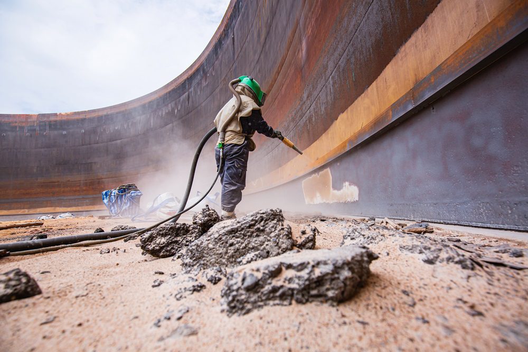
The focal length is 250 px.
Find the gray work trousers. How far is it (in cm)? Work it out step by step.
Location: (233, 173)
Opposite edges: (229, 211), (235, 144)
Size in pixels = √((235 − 229)² + (211 − 144)²) = 67 px
Real size ≈ 79.1 cm
Distance = focal length × real size ÷ size in pixels = 250 × 79.1 ÷ 67 = 295.1 cm
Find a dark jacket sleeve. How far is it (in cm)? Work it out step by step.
Location: (255, 124)
Opposite edges: (241, 118), (272, 131)
Size in pixels = √((272 − 241)² + (131 − 118)²) = 34 px
Real size ≈ 42.1 cm
Distance = focal length × real size ÷ size in pixels = 250 × 42.1 ÷ 34 = 309.6 cm
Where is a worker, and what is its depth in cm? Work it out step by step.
Location: (239, 141)
Opposite edges: (225, 219), (252, 77)
Size in pixels = √((252 − 225)² + (219 − 77)²) = 145 px
Real size ≈ 172.9 cm
Distance = focal length × real size ÷ size in pixels = 250 × 172.9 ÷ 145 = 298.1 cm
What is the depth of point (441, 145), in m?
1.967
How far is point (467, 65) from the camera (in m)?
1.706
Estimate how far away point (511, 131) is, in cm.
160.2
